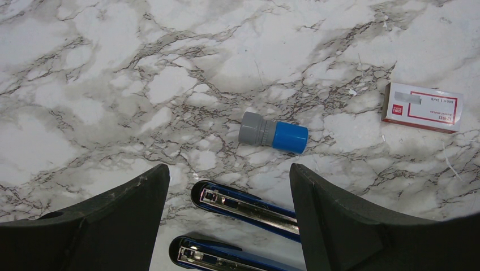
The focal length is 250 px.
Compared with the fingertips, the white box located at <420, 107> sits off to the side by 18.5 cm right.
To be level with the blue-capped cylinder located at <284, 135>, the gripper must still advance 7.0 cm.
The separation between the fingertips and the red label located at <397, 110> measures 19.2 cm.
In the left-right direction, the blue-capped cylinder located at <284, 135> is displaced from the claw by 4.8 cm right.
